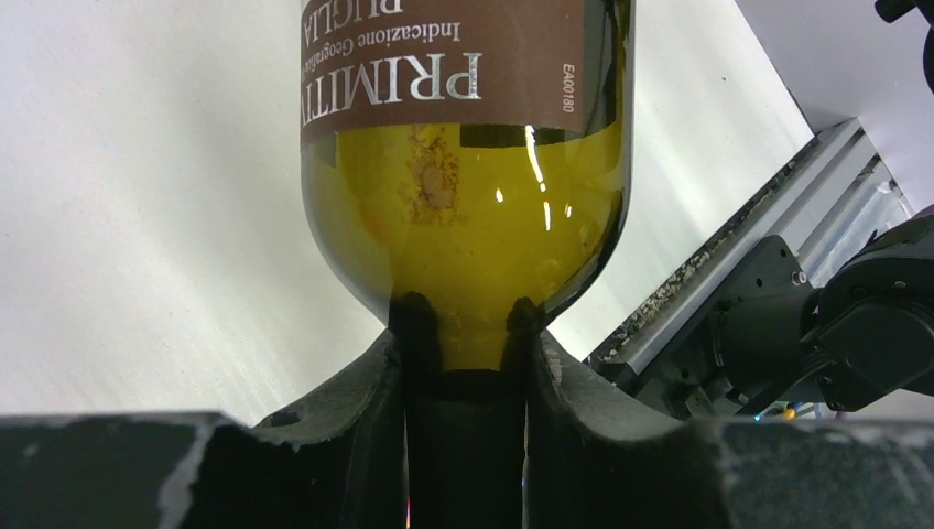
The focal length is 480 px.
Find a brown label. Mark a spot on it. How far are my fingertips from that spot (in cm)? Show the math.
Where the fingertips would meet: at (468, 325), depth: about 14.9 cm
Brown label: at (410, 61), depth: about 8.8 cm
Ahead = object depth - fingertip depth = 8.8 - 14.9 = -6.1 cm
Right of the fingertips: about -1.0 cm
Down from the fingertips: about -5.6 cm
Straight-line distance = sqrt(ahead^2 + right^2 + down^2) = sqrt((-6.1)^2 + (-1.0)^2 + (-5.6)^2) = 8.3 cm
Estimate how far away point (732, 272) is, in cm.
32.7
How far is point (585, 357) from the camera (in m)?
0.269
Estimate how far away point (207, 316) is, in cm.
19.3
